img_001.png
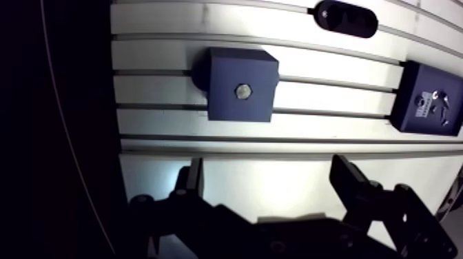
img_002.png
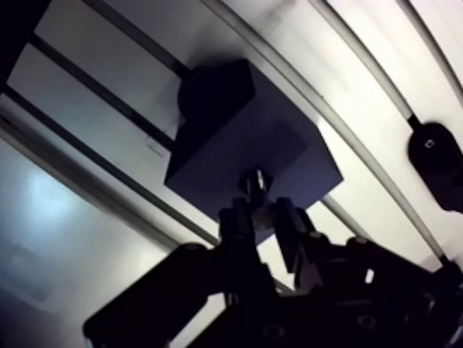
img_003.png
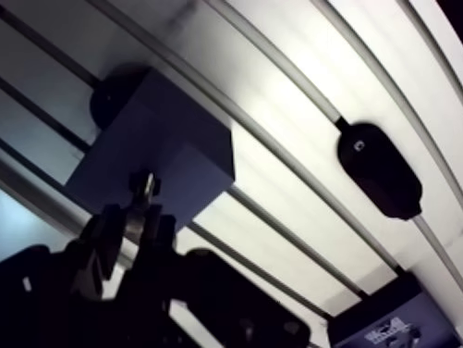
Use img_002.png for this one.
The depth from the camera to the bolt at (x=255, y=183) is 19.1 centimetres.
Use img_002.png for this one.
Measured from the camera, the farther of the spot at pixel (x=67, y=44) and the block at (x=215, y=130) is the spot at pixel (x=67, y=44).
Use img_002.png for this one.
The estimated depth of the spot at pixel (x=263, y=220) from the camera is 17.4 centimetres.
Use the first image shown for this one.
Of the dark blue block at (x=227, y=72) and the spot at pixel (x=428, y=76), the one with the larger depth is the spot at pixel (x=428, y=76).
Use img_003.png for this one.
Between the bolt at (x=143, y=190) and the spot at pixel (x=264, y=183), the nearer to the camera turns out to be the bolt at (x=143, y=190).
